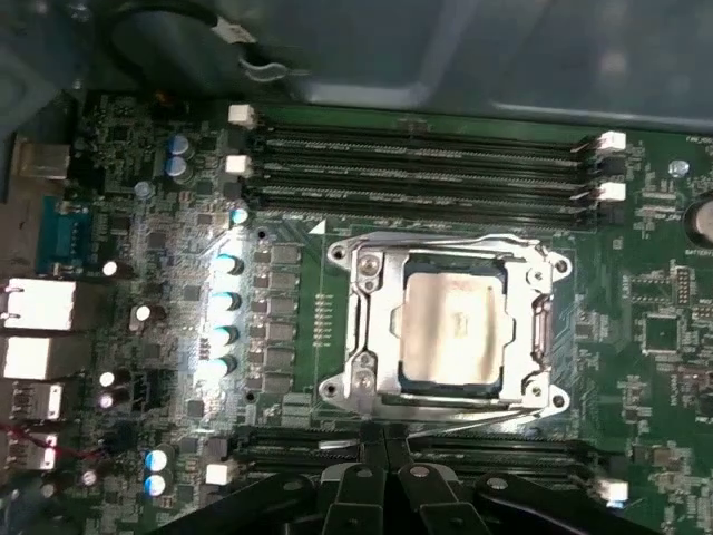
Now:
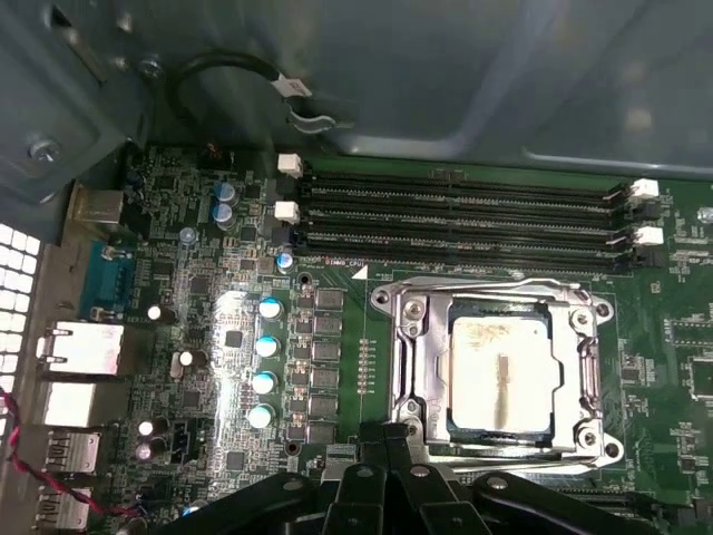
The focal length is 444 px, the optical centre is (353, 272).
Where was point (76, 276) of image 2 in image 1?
[29, 233]
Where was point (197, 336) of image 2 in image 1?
[156, 290]
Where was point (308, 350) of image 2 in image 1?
[264, 304]
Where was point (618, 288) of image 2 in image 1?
[580, 244]
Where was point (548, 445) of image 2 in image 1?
[496, 396]
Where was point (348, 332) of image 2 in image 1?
[304, 287]
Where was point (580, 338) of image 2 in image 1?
[536, 294]
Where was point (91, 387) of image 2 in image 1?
[48, 341]
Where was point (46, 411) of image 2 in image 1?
[4, 365]
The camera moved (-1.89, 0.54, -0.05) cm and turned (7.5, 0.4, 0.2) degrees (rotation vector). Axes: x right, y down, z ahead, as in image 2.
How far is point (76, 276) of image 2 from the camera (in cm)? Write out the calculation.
In image 1: (29, 233)
Lens distortion: small
Corrected for the turn = (29, 233) rotated by (-7.5, -0.4, -0.2) degrees = (25, 292)
Shift in x = 25 - 76 = -51 px
Pixels from centre = 25 - 353 = -328 px
Depth = (focal length * move right - pixels from centre * move ahead) / shift = (444 * (-1.89) - (-328) * (-0.05)) / (-51) = (-839.16 - 16.4) / (-51) = -855.56 / (-51) = 16.8 cm
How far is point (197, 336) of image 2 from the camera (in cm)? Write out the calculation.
In image 1: (156, 290)
Lens distortion: small
Corrected for the turn = (156, 290) rotated by (-7.5, -0.4, -0.2) degrees = (150, 350)
Shift in x = 150 - 197 = -47 px
Pixels from centre = 150 - 353 = -203 px
Depth = (focal length * move right - pixels from centre * move ahead) / shift = (444 * (-1.89) - (-203) * (-0.05)) / (-47) = (-839.16 - 10.15) / (-47) = -849.31 / (-47) = 18.1 cm
